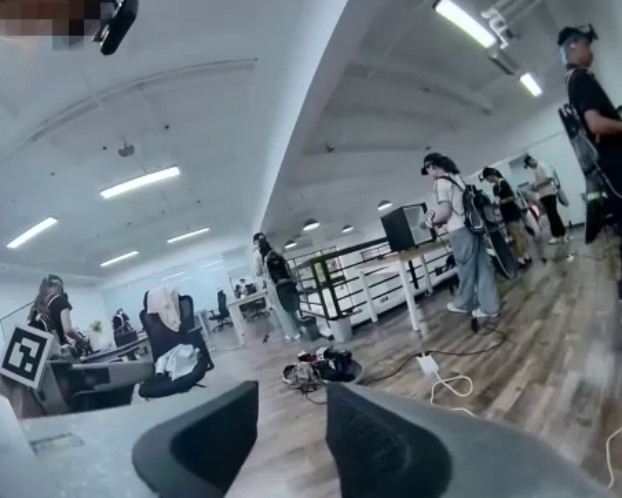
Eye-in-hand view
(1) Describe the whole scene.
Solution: This is a wide, tilted view of a bright indoor workspace with a wood-look floor and long ceiling lights. Several people are standing around the room, some wearing caps and backpacks, near desks and a dark railing. Two dark gripper fingers show at the bottom of the view.
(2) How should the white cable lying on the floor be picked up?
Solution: Gently, without yanking or kinking it.
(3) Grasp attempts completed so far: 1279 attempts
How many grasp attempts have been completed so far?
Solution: 1279 attempts
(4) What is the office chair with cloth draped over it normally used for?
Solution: It is normally used for sitting on, usually while working at a desk.
(5) How far does the white power strip at (428, 366) lie from the point of view of this shot, in centimetres? Format: JSON
Solution: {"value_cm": 120}
